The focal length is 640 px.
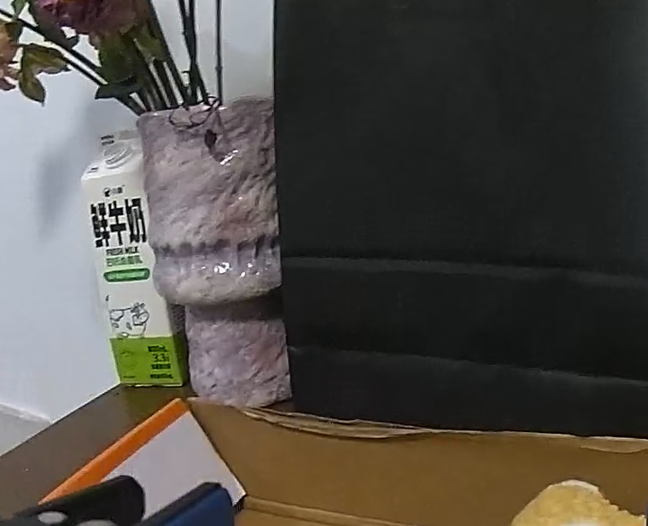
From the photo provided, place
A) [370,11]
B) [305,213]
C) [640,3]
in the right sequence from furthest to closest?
[305,213]
[370,11]
[640,3]

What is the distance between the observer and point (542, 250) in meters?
0.348

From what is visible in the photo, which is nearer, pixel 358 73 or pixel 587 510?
pixel 587 510

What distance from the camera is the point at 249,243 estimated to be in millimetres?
467

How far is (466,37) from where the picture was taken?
1.145 ft

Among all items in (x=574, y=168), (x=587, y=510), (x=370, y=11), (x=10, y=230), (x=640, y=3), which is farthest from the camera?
(x=10, y=230)

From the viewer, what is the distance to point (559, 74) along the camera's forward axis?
32.0 cm

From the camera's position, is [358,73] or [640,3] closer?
[640,3]

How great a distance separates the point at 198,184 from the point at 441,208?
7.11 inches

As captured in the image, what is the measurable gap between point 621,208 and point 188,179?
0.295 meters

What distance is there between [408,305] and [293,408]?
0.411 feet

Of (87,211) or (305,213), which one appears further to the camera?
(87,211)

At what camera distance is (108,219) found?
55.3 centimetres

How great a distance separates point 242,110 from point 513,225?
214 millimetres

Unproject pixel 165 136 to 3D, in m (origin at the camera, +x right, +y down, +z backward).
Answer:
(-0.119, -0.094, -0.455)

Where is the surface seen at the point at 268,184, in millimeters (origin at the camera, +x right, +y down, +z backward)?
(-42, -59, -471)

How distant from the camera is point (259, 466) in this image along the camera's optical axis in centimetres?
35.4

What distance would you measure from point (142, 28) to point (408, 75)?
0.194 metres

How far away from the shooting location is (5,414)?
3.190 feet

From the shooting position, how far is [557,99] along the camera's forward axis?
1.066ft

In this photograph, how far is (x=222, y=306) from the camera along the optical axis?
48.9cm

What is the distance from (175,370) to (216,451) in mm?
218

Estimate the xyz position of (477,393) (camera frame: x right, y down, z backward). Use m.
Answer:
(0.096, 0.082, -0.386)
